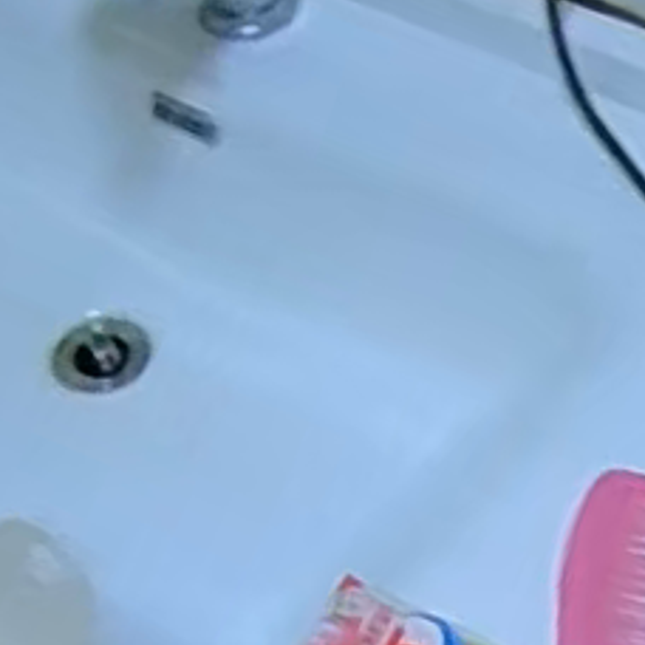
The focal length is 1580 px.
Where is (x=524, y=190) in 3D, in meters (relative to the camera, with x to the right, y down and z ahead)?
(0.104, -0.067, 0.816)

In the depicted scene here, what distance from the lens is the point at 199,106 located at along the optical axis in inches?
35.05

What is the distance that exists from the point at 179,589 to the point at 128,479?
72mm

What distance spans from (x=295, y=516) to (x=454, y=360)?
0.121m

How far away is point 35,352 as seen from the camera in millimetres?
920

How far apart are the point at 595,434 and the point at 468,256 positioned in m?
0.118

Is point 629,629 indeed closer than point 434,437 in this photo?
Yes

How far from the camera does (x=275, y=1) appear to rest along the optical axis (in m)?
0.886

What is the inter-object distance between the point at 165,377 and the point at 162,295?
0.050m

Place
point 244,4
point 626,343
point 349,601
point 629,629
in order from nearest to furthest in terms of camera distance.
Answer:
point 349,601 < point 629,629 < point 626,343 < point 244,4

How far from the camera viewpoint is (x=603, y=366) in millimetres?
789

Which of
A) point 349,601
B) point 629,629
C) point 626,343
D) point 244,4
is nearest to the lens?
point 349,601

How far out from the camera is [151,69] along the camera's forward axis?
35.04 inches

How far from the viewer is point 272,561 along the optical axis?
838 millimetres

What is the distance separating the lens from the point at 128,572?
861 millimetres

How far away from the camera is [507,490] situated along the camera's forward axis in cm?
79.9

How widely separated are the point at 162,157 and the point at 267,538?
23.2 centimetres

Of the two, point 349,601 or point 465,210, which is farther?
point 465,210

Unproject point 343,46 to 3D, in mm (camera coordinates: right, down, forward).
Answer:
(12, -149, 871)

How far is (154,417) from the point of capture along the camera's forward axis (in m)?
0.897

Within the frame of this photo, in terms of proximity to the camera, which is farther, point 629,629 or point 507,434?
point 507,434

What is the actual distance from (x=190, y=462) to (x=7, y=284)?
6.68 inches

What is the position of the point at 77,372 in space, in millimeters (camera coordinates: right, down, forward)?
(-141, 29, 908)
